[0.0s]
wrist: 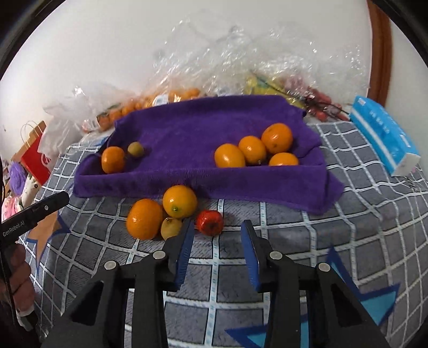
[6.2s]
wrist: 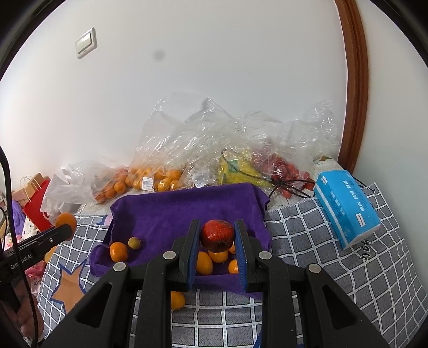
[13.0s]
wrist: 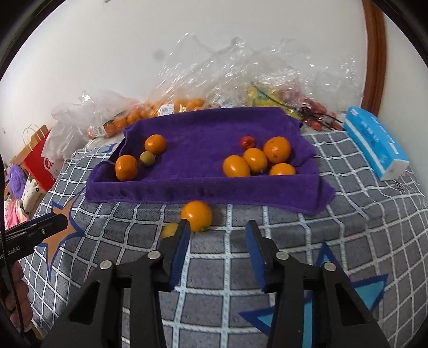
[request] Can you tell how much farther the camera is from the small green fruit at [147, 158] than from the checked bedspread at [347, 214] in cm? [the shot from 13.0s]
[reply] The gap is 10.1 cm.
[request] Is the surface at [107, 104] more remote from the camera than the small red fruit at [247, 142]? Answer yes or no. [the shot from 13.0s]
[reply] yes
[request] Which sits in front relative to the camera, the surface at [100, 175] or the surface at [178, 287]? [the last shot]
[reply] Going with the surface at [178, 287].
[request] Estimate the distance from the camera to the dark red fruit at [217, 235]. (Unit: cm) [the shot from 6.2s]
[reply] It's about 10.2 cm away.
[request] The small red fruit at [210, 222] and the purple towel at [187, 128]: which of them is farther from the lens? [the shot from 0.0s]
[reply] The purple towel is farther.
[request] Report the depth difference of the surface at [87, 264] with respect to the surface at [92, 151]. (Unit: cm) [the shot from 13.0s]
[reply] Looks like -19.1 cm.
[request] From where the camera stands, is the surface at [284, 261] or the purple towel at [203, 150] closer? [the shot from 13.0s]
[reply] The surface at [284, 261], I think.
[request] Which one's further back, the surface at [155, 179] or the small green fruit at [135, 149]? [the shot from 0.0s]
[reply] The more distant is the small green fruit at [135, 149].
